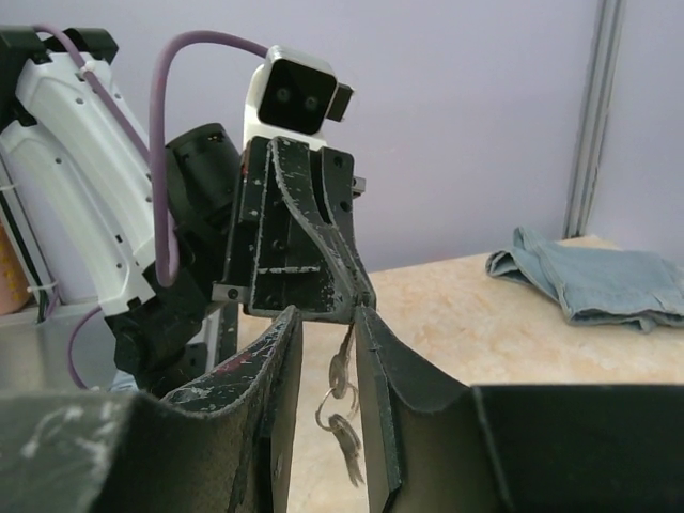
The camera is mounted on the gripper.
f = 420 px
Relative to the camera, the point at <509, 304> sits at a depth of 64 cm.
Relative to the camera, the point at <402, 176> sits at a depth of 77 cm.
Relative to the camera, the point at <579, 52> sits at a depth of 74 cm.
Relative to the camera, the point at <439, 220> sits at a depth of 82 cm.
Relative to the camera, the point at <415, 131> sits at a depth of 74 cm.
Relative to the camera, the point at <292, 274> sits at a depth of 21 cm.
